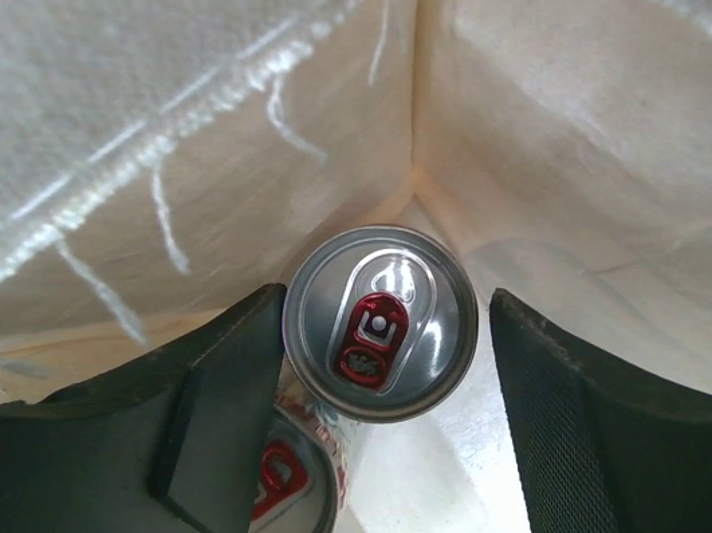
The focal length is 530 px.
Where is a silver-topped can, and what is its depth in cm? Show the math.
Position in the image: (381, 315)
Endpoints: (380, 226), (380, 421)
Size in the image = 421 - 226 = 195 px
Actual size ≈ 4.9 cm
Distance from the camera = focal length * actual size / size in the image = 530 * 4.9 / 195 = 13.3 cm
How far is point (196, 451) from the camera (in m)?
0.083
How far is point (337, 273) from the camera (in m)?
0.136
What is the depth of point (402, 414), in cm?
13.3
